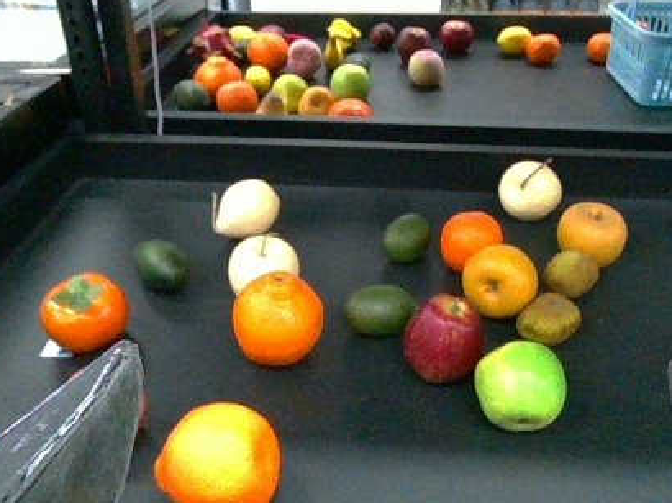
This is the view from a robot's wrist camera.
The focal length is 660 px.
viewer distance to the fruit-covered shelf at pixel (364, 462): 601 millimeters
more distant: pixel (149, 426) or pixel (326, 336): pixel (326, 336)
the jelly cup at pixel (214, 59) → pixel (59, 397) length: not found
